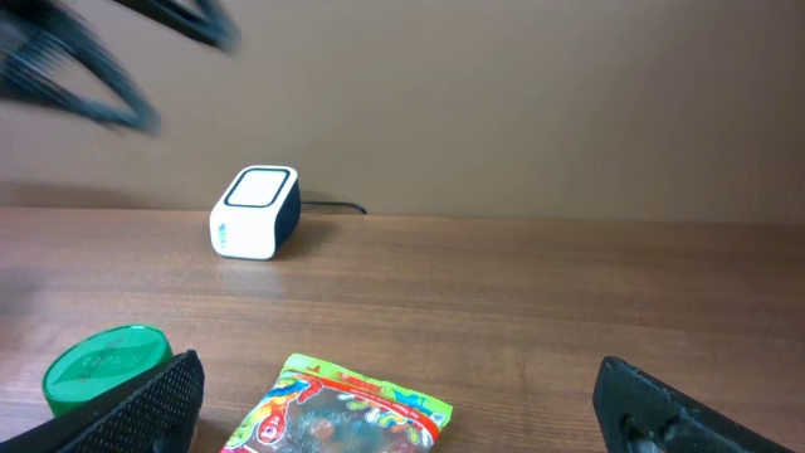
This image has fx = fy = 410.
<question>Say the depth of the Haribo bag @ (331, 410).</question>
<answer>The depth is 10.4 in.</answer>
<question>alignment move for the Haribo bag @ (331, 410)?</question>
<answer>Adjust 1.8 in to the left and 5.8 in down.</answer>
